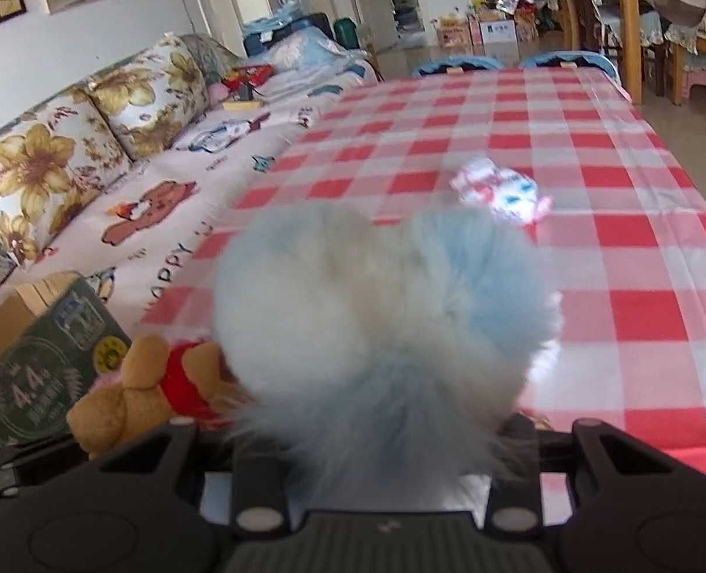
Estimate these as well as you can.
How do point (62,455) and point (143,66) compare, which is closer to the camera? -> point (62,455)
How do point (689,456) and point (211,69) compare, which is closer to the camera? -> point (689,456)
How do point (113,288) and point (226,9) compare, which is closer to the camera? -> point (113,288)
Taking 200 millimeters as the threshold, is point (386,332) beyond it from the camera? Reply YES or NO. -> NO
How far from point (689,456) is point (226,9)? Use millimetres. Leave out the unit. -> 3167
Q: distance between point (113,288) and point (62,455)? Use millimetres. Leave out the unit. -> 590
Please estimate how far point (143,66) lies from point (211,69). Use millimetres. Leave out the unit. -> 507
